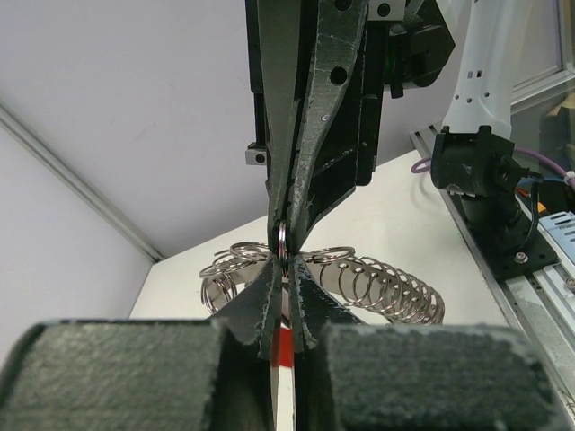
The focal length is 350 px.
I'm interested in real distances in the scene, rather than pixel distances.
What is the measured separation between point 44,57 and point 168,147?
10.68 inches

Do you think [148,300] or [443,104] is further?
[148,300]

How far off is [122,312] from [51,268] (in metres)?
0.18

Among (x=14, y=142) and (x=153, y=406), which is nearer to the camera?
(x=153, y=406)

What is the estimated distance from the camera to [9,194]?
27.23 inches

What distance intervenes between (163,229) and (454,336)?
95.5 cm

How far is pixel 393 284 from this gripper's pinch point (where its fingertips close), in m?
0.05

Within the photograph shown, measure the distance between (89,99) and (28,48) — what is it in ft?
0.41

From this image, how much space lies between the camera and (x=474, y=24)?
1.255 feet

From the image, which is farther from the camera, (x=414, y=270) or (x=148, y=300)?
(x=148, y=300)

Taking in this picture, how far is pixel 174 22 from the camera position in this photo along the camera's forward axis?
607 millimetres

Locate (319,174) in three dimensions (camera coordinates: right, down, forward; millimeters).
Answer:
(16, -22, 174)

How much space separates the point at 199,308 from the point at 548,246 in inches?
22.43

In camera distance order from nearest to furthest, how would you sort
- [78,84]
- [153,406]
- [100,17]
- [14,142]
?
[153,406], [100,17], [78,84], [14,142]

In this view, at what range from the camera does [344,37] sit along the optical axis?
0.14m

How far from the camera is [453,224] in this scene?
511 mm

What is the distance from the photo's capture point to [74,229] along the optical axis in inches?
31.08

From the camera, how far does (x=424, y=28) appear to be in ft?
0.89

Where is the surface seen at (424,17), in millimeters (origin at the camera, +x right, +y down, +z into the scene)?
(108, -159, 275)

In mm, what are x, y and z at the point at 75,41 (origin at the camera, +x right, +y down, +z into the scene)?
(-389, -324, 636)

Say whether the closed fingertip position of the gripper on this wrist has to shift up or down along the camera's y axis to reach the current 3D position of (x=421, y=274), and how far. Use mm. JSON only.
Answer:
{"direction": "down", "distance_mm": 57}

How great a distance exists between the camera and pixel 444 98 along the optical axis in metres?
0.69

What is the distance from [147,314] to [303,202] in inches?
28.54

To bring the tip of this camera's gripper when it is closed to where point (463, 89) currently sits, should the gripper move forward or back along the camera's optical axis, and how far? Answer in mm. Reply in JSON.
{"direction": "forward", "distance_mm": 249}

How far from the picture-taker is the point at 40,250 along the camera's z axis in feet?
2.31

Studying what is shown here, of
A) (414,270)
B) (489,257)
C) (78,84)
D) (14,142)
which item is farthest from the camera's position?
(14,142)

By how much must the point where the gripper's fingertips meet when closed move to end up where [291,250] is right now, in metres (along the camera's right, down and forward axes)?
(0.001, -0.005, -0.005)
